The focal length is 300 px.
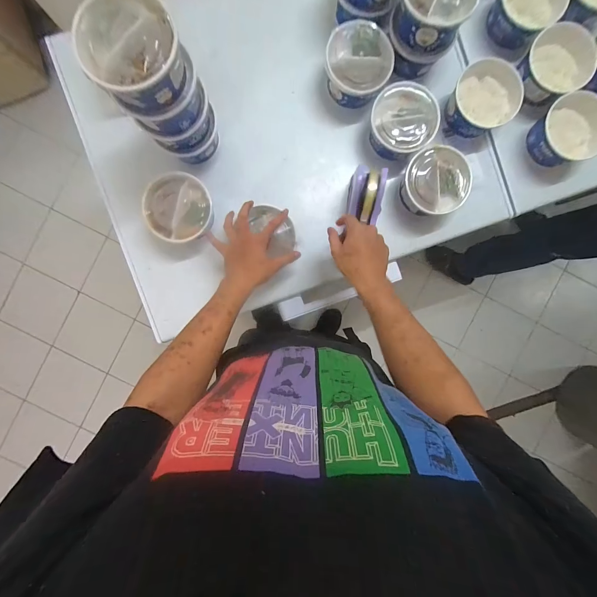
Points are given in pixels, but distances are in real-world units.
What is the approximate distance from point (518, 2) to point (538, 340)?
1387 millimetres

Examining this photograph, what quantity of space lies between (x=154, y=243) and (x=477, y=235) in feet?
4.323

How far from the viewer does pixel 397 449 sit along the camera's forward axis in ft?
0.709

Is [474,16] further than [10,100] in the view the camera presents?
No

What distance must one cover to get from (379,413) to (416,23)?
0.640 meters

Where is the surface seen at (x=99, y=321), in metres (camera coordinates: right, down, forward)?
(-1.051, 0.122, 1.564)

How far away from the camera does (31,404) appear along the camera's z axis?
156.0 centimetres

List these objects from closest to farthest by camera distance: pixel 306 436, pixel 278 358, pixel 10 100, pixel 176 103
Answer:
pixel 306 436 < pixel 278 358 < pixel 176 103 < pixel 10 100

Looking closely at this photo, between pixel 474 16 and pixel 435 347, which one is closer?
pixel 435 347

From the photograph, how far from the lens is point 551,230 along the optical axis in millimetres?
1111

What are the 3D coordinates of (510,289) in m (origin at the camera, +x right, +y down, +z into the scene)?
(1.110, -0.048, 1.555)

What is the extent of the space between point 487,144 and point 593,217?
67.2 cm

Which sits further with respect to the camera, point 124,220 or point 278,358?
point 124,220

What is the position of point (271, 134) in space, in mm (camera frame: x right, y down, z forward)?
(-57, -348, 628)

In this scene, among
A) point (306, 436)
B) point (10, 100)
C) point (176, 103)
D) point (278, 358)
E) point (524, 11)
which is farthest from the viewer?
point (10, 100)

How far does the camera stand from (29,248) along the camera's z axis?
1474 mm

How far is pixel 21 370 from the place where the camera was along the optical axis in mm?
1535

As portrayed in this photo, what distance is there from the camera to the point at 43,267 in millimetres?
1479

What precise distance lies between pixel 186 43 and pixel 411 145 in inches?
18.69

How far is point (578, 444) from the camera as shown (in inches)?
56.56

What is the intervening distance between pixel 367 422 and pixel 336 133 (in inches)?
23.07

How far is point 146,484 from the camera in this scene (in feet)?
0.861

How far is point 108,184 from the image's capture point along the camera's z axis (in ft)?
2.010
